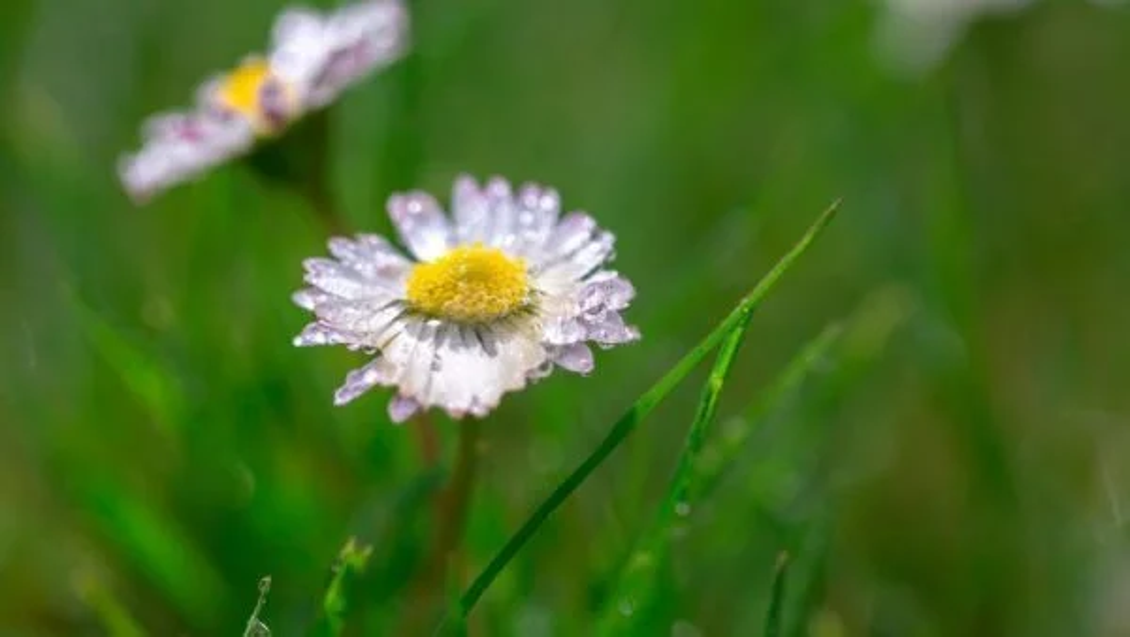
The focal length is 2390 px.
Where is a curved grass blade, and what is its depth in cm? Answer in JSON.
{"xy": [641, 413], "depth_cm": 14.6}
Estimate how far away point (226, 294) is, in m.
0.209
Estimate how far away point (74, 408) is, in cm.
20.6
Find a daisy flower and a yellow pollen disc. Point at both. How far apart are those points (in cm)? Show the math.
Daisy flower: pixel (468, 298), depth ≈ 14.8 cm
Yellow pollen disc: pixel (468, 285), depth ≈ 14.9 cm
Offset across the image ≈ 0.1 cm
Depth offset = 14.9 - 14.8 = 0.1 cm
Total distance = sqrt(offset across the image^2 + depth offset^2) = sqrt(0.1^2 + 0.1^2) = 0.1 cm
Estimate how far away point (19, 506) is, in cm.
20.6
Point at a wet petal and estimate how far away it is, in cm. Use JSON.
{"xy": [420, 223], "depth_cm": 16.2}
